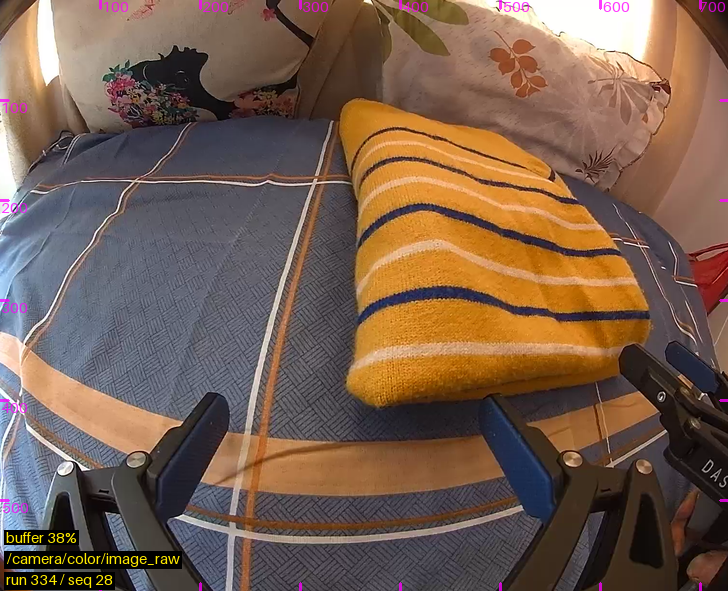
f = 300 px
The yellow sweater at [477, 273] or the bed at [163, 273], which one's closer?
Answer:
The yellow sweater
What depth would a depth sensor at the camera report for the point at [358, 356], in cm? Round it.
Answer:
11 centimetres
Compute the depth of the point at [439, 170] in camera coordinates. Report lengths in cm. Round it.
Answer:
15 centimetres
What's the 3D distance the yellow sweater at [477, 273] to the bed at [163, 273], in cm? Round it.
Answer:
18 centimetres
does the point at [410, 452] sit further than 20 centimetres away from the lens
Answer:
No
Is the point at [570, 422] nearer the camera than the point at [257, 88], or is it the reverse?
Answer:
The point at [570, 422]
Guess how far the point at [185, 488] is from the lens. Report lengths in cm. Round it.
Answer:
6 centimetres
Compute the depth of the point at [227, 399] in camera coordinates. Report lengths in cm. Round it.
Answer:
12 centimetres
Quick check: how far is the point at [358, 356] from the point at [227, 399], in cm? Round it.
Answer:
7 centimetres
